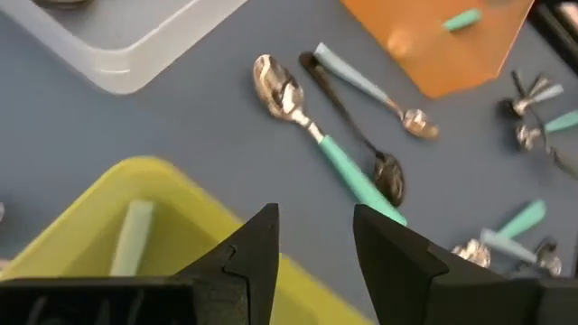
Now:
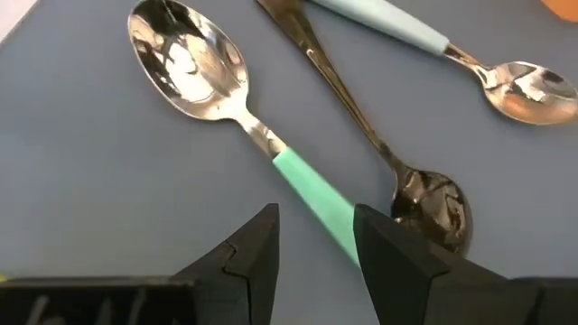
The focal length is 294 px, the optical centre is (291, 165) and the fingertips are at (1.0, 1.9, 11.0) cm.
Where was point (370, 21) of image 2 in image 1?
[355, 83]
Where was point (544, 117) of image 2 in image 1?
[426, 134]
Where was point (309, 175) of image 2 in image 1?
[337, 149]
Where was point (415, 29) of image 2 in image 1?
[374, 90]
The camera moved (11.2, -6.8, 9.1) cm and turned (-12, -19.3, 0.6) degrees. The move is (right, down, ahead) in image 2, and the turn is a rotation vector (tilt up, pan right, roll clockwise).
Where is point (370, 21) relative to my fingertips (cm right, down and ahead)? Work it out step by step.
Match in image 1: (355, 83)
Lens distortion: small
With the camera's turn undone = (355, 83) rotated by (12, 19.3, -0.6) degrees = (483, -10)
Shift in x = 483 - 370 = 113 px
Pixels from centre = 483 - 291 = 192 px
Depth = (focal length × move right - pixels from centre × move ahead) / shift = (294 × 11.2 - 192 × 9.1) / 113 = (3292.8 - 1747.2) / 113 = 1545.6 / 113 = 13.7 cm
Right of the camera = (x - centre x) × depth / focal length = (370 - 291) × 13.7 / 294 = 3.7 cm
Down from the camera = (y - centre y) × depth / focal length = (21 - 165) × 13.7 / 294 = -6.7 cm
From the fingertips = (right, down, depth) - fingertips = (3.7, -6.7, 13.7) - (1.0, 1.9, 11.0) = (2.7, -8.6, 2.7) cm
Between the fingers? no
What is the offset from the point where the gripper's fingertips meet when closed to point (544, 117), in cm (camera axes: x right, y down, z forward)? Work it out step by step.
Match in image 1: (426, 134)
Lens distortion: small
With the camera's turn undone = (426, 134) rotated by (12, 19.3, -0.6) degrees = (587, 48)
Shift in y = 48 - 117 = -69 px
Pixels from centre = 48 - 165 = -117 px
Depth = (focal length × move down - pixels from centre × move ahead) / shift = (294 × (-6.8) - (-117) × 9.1) / (-69) = (-1999.2 - (-1064.7)) / (-69) = -934.5 / (-69) = 13.5 cm
Right of the camera ≈ 11.8 cm
Down from the camera ≈ -2.2 cm
From the fingertips = (right, down, depth) - fingertips = (11.8, -2.2, 13.5) - (1.0, 1.9, 11.0) = (10.8, -4.1, 2.5) cm
Between the fingers? no
